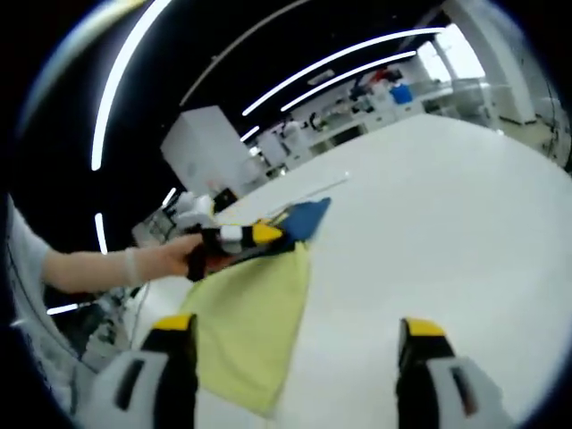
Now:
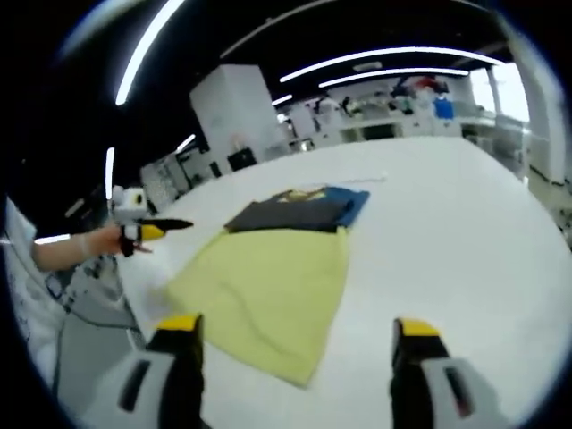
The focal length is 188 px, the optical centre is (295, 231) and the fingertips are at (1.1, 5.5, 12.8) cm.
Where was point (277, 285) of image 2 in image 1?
[244, 316]
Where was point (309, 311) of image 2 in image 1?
[271, 336]
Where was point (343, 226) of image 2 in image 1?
[301, 241]
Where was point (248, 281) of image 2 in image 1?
[221, 317]
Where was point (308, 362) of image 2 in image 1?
[271, 389]
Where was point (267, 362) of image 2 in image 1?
[237, 392]
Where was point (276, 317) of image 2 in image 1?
[244, 348]
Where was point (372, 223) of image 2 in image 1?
[332, 229]
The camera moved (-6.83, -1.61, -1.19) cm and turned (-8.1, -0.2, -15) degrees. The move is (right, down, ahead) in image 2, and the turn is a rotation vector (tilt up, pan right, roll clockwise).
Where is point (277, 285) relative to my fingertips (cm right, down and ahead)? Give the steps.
In image 1: (244, 316)
Lens distortion: too large to triangulate
Depth by eye ≈ 26.1 cm
Right of the camera ≈ -2.5 cm
Down from the camera ≈ 7.8 cm
Offset = (right, down, depth) - fingertips = (-2.5, 7.8, 26.1) - (1.1, 5.5, 12.8) = (-3.6, 2.3, 13.3) cm
Is that point where the fingertips would close? no
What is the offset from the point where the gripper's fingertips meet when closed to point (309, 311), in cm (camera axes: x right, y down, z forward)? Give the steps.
In image 1: (271, 336)
Lens distortion: too large to triangulate
Depth by eye ≈ 20.8 cm
Right of the camera ≈ 1.7 cm
Down from the camera ≈ 9.5 cm
Offset = (right, down, depth) - fingertips = (1.7, 9.5, 20.8) - (1.1, 5.5, 12.8) = (0.6, 4.0, 8.0) cm
Is that point where the fingertips would close? no
